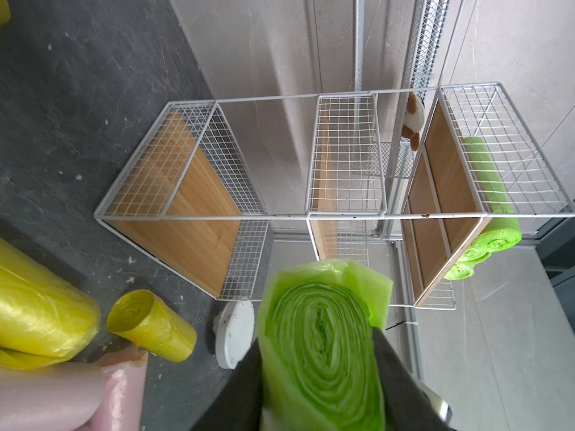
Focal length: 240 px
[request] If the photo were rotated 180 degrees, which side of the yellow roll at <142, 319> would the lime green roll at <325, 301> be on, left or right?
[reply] left
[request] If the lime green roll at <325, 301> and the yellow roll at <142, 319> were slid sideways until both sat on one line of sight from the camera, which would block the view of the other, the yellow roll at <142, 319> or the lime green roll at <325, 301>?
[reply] the lime green roll
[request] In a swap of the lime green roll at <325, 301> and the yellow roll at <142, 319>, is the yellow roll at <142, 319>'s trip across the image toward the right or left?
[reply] right
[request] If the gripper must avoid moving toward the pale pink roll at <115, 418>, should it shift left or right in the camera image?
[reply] right
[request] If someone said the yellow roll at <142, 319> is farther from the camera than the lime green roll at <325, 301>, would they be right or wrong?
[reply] right
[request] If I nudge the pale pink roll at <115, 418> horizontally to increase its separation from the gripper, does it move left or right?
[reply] left
